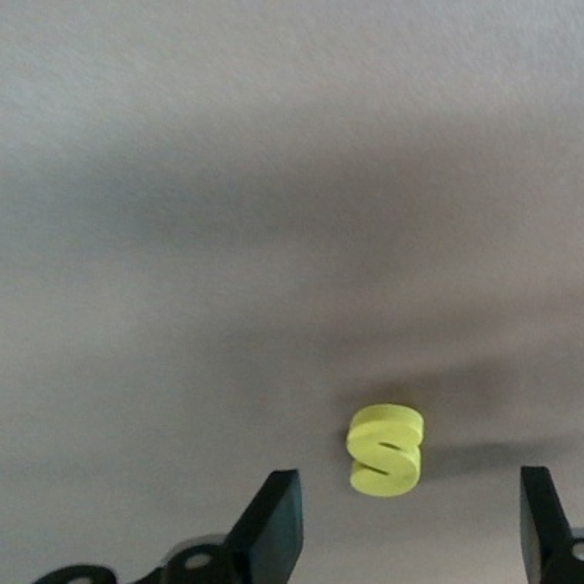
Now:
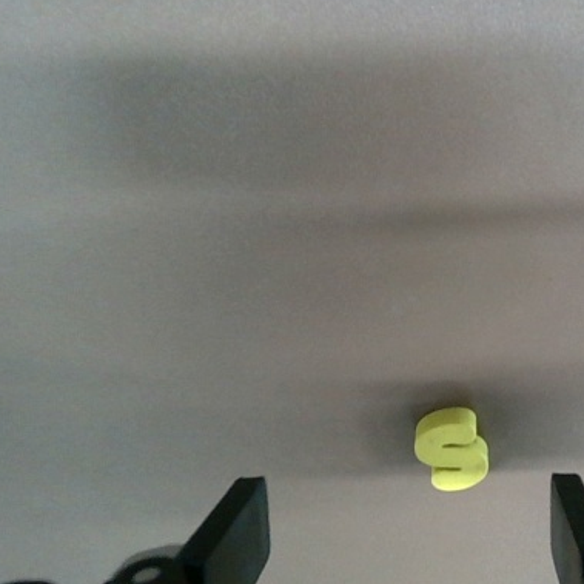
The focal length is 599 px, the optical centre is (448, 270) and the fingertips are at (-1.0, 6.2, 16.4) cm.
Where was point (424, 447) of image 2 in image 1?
[357, 438]
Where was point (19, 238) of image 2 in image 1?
out of view
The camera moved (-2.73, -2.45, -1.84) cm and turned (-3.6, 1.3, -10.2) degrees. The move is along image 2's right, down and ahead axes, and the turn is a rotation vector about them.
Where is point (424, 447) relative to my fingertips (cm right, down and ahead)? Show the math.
In image 1: (357, 438)
Lens distortion: small
Corrected for the turn = (357, 438) rotated by (3.6, -1.3, 10.2) degrees = (320, 379)
Parallax in x = 320 − 424 = -104 px
Pixels from centre = 320 − 448 = -128 px
Depth = (focal length × move right − pixels from centre × move ahead) ÷ parallax = (599 × (-2.73) − (-128) × (-1.84)) ÷ (-104) = (-1635.27 − 235.52) ÷ (-104) = -1870.79 ÷ (-104) = 18.0 cm
Right of the camera = (x − centre x) × depth ÷ focal length = (424 − 448) × 18.0 ÷ 599 = -0.7 cm
Down from the camera = (y − centre y) × depth ÷ focal length = (447 − 270) × 18.0 ÷ 599 = 5.3 cm
Offset = (right, down, depth) − fingertips = (-0.7, 5.3, 18.0) − (-1.0, 6.2, 16.4) = (0.3, -0.9, 1.6) cm
Is that point where the fingertips would close? no
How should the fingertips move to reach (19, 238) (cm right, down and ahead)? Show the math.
In image 1: out of view, so can't triangulate
Estimated depth ≈ 16.4 cm
Right of the camera ≈ -11.9 cm
Down from the camera ≈ -0.9 cm
Offset = (right, down, depth) − fingertips = (-11.9, -0.9, 16.4) − (-1.0, 6.2, 16.4) = (-10.9, -7.1, 0.0) cm
Is that point where the fingertips would close? no
